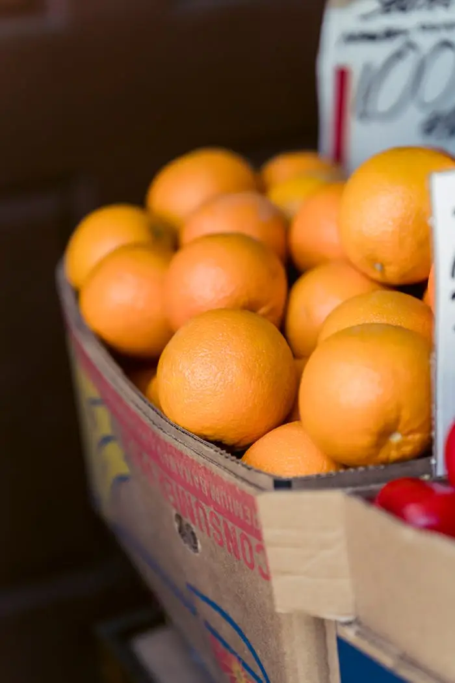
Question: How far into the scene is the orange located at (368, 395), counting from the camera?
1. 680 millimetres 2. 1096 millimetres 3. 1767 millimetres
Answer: 1. 680 millimetres

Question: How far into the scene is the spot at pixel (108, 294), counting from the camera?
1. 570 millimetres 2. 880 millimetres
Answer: 2. 880 millimetres

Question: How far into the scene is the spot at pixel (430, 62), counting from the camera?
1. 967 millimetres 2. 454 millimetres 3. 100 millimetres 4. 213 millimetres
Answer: 1. 967 millimetres

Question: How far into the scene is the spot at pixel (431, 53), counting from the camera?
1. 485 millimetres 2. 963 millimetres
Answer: 2. 963 millimetres

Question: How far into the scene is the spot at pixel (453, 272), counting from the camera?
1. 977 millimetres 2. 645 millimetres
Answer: 2. 645 millimetres

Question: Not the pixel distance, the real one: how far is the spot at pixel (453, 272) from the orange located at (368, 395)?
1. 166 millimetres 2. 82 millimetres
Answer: 2. 82 millimetres

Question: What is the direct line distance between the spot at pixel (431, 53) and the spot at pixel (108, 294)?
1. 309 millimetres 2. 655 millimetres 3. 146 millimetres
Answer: 1. 309 millimetres

